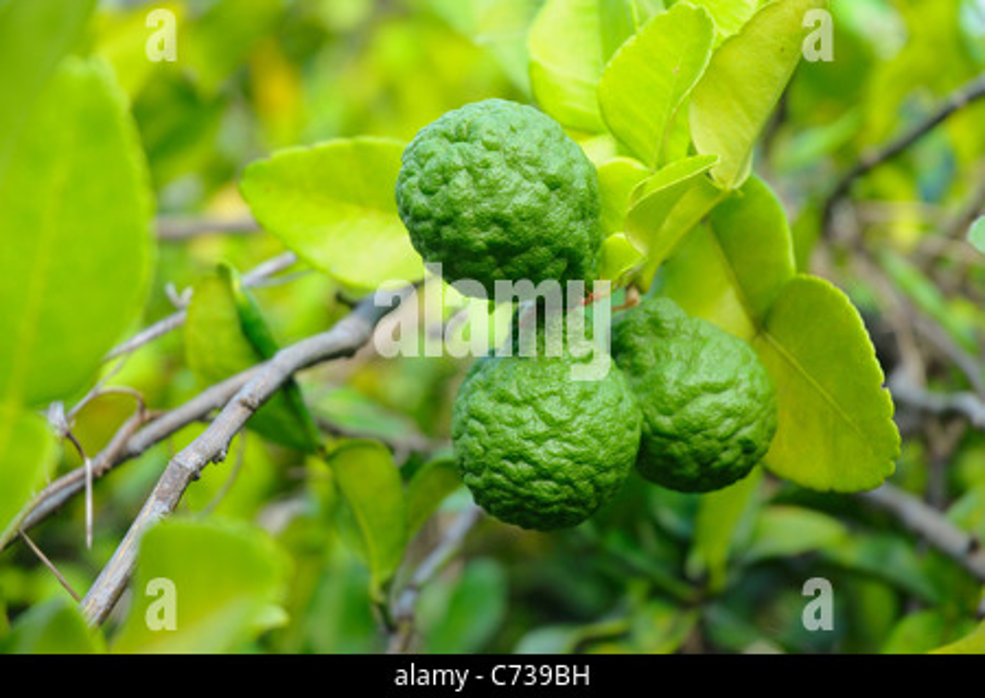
From the image, estimate how long the cluster of three limes really is. -> about 11.3 centimeters
At what distance from the camera does the bumpy citrus fruit near 500,198 appear? -> about 33.4 centimeters
the background leaf near 338,208 how wide -> about 4.1 centimeters
How much is the width of the bumpy citrus fruit near 500,198? -> about 5.2 centimeters
